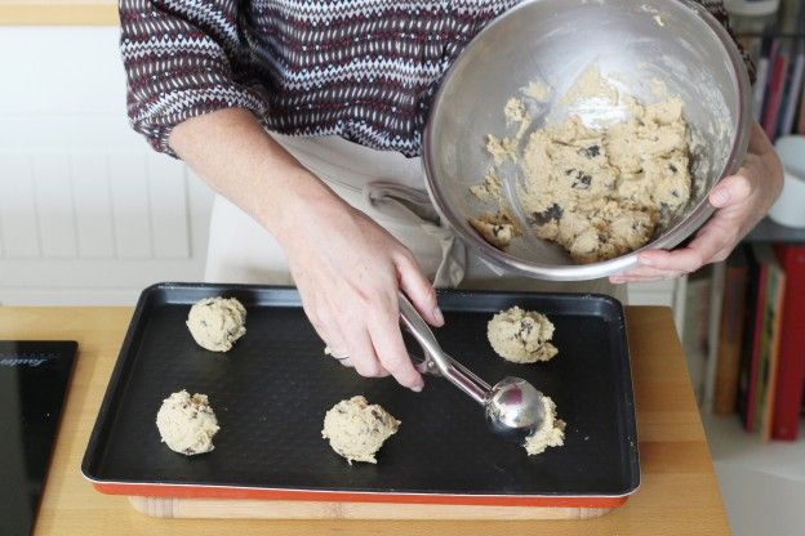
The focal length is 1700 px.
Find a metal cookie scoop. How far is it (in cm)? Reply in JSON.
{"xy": [496, 400], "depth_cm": 120.6}
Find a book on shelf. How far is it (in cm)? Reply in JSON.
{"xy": [761, 342], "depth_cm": 203.9}
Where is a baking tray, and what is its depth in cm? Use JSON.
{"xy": [310, 384], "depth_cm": 127.3}
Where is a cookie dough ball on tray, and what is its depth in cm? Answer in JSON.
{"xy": [357, 429], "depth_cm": 118.0}
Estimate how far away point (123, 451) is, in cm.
122.1
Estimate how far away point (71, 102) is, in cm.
193.4
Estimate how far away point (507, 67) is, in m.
1.297
